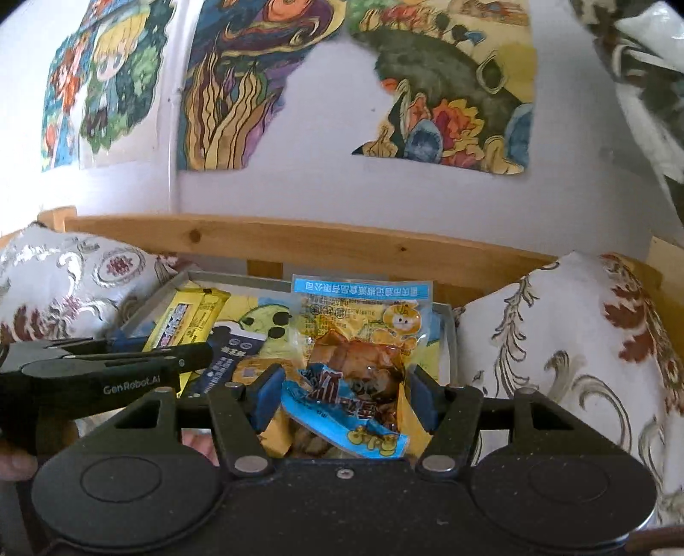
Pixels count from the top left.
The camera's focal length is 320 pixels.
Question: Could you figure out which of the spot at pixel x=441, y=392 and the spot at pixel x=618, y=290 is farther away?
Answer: the spot at pixel x=618, y=290

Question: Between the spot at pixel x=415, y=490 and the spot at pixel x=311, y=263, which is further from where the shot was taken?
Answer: the spot at pixel x=311, y=263

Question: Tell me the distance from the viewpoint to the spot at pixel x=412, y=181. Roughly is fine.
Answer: 0.40 m

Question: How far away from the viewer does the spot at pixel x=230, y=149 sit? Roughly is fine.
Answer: 0.42 m

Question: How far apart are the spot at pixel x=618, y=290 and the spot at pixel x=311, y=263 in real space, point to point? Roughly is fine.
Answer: 0.34 m

